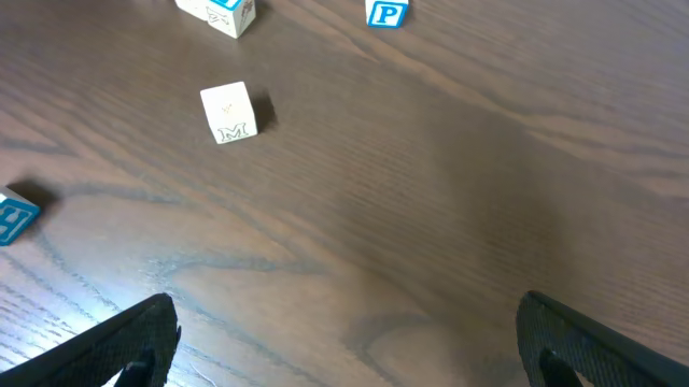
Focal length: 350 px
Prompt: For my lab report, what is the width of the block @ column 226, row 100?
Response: 30 millimeters

